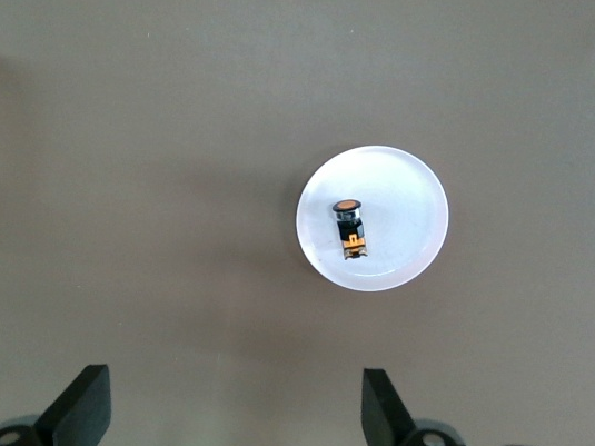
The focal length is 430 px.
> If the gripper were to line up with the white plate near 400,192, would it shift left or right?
Right.
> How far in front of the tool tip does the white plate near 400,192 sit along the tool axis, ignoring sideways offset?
38 cm.
